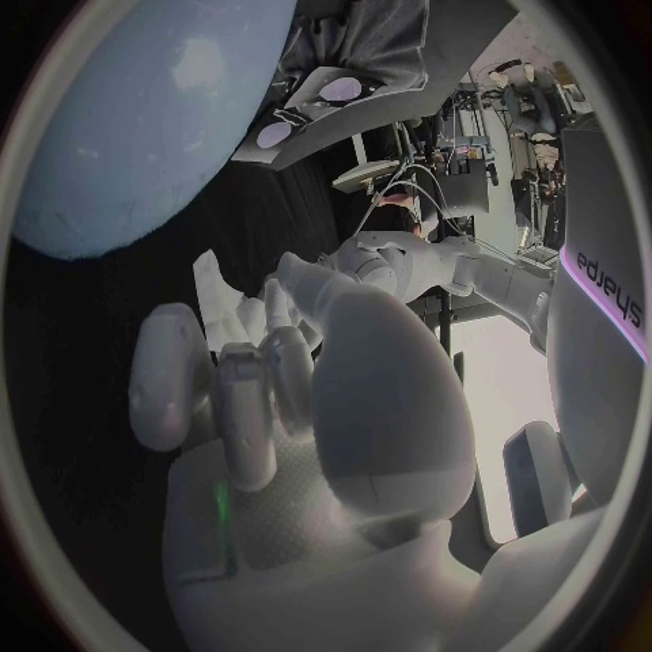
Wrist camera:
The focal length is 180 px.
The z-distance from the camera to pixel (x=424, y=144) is 51.9 centimeters.
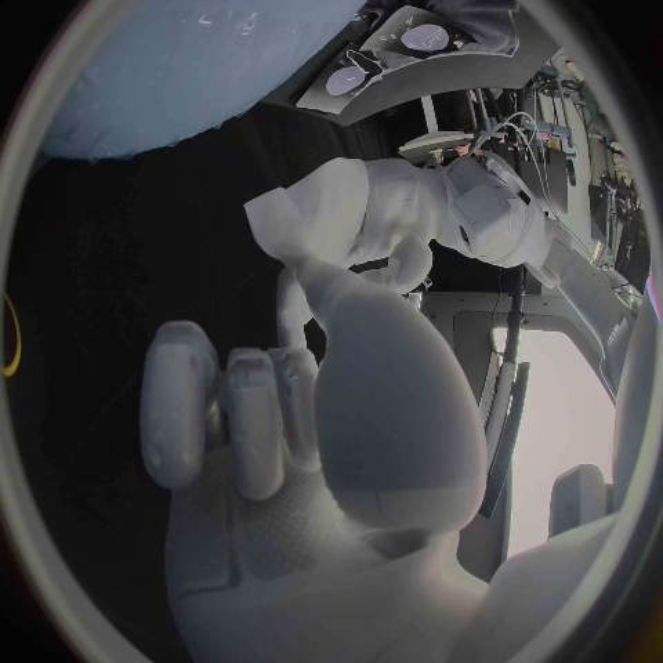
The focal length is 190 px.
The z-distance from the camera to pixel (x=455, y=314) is 222.1 centimeters.
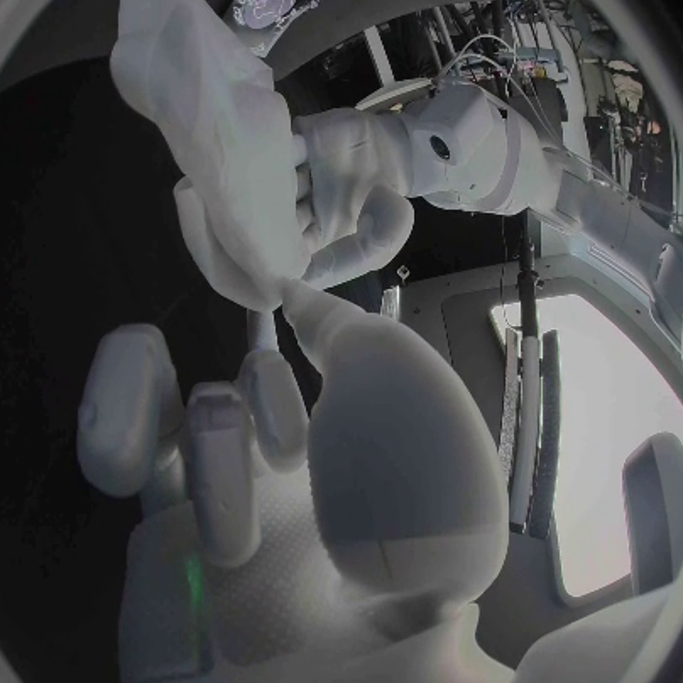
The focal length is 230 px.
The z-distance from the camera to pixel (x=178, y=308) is 47.2 centimeters.
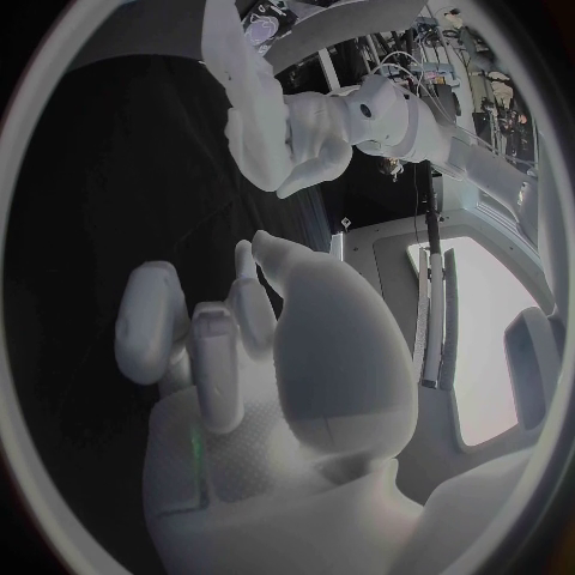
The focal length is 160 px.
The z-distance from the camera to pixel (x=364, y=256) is 225.7 centimeters.
